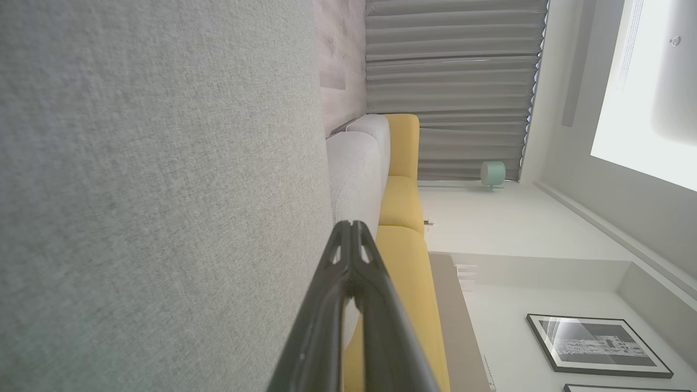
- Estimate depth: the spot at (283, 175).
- Maybe 0.24 m.
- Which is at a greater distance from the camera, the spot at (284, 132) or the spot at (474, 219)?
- The spot at (474, 219) is more distant.
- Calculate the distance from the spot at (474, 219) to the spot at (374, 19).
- About 2.55 m apart.
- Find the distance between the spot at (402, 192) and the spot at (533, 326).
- ~1.32 m
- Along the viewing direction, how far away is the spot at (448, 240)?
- 2.18 m.
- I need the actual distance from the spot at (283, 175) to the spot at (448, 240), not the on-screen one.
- It comes to 2.15 m.
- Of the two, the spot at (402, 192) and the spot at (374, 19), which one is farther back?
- The spot at (374, 19) is further.
